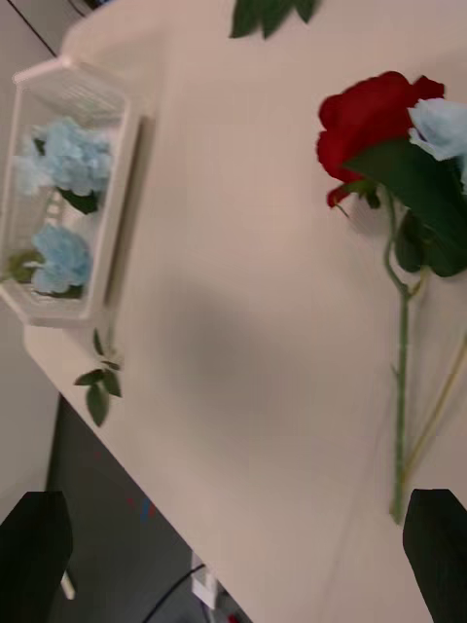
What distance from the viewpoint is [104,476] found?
2.115 meters

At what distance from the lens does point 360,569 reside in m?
0.303

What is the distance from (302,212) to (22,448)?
8.703 ft

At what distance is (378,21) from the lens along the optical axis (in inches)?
12.18

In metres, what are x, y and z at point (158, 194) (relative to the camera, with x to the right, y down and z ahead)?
(-0.098, -0.166, 0.533)

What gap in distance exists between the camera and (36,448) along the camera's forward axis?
2.475 m

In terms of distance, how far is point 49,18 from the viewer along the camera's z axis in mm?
1883

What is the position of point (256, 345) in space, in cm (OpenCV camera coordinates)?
(2.8, 3.3, 39.2)

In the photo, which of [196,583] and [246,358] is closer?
[246,358]

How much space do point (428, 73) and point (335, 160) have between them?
0.348 feet

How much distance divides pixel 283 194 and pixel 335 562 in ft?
1.093

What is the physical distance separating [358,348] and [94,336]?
445 mm

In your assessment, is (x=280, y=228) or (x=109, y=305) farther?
(x=109, y=305)

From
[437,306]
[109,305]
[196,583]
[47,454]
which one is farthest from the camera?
[47,454]

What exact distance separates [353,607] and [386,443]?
0.141 metres

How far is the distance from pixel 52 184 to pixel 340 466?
1.851ft

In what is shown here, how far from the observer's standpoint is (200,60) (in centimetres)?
47.5

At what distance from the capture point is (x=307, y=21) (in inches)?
14.14

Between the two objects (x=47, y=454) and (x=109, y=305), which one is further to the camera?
(x=47, y=454)

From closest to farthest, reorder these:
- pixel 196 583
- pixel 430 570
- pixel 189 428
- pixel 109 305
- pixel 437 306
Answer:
1. pixel 430 570
2. pixel 437 306
3. pixel 189 428
4. pixel 109 305
5. pixel 196 583

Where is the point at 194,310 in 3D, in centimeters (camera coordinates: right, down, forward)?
(-4.2, -0.3, 46.6)

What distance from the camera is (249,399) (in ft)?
1.299

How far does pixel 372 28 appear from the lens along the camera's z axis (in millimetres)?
313
